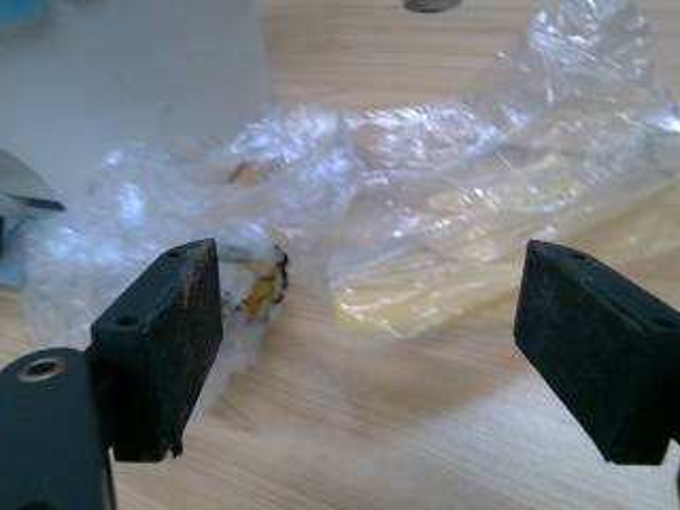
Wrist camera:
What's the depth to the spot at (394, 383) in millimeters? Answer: 175 mm.
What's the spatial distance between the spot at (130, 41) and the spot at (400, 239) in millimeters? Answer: 140 mm.
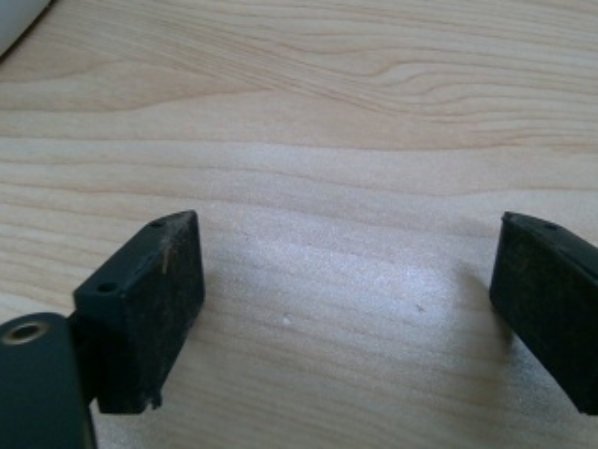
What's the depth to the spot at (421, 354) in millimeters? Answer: 96 mm.
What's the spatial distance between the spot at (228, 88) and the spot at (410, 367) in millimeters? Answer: 103 mm.
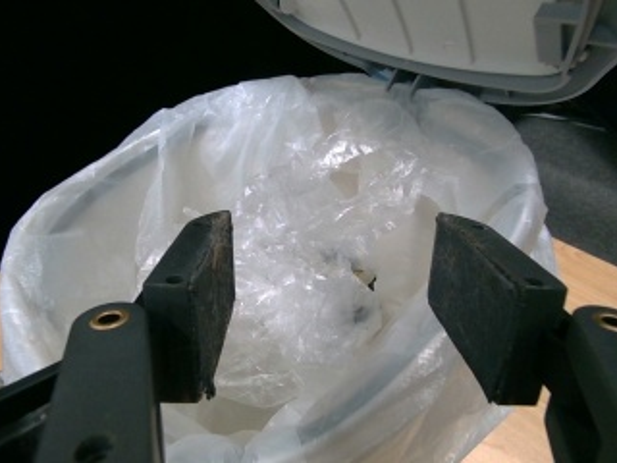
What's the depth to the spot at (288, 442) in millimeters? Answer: 107 mm.
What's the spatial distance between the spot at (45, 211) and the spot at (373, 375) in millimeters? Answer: 160 mm.
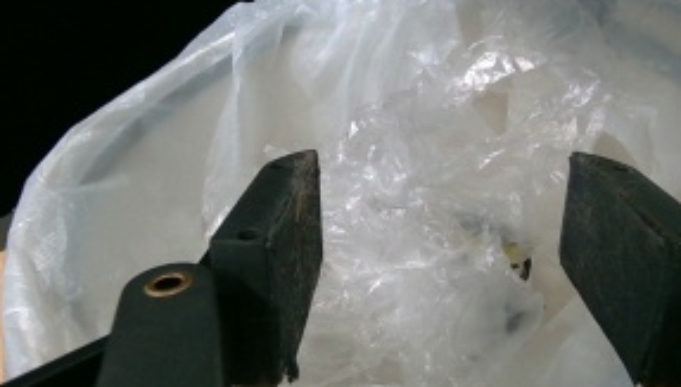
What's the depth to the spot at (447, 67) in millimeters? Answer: 204 mm.
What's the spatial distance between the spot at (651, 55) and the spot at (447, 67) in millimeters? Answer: 75 mm.
